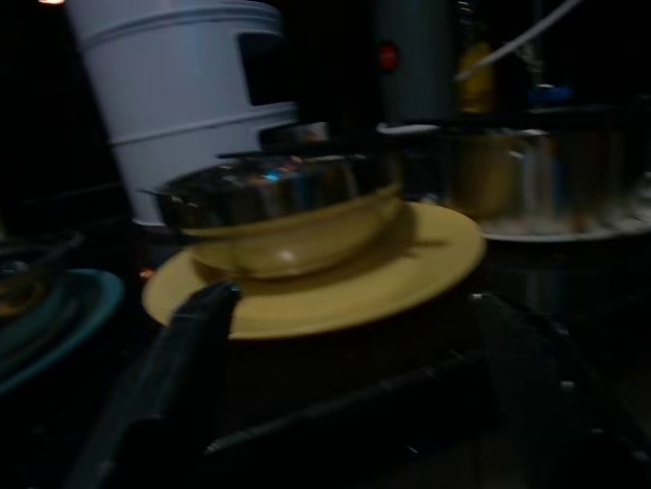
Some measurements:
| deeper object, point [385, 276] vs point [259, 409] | point [385, 276] |
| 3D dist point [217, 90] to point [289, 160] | 8.6 inches |
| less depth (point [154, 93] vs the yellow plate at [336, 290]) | the yellow plate at [336, 290] |
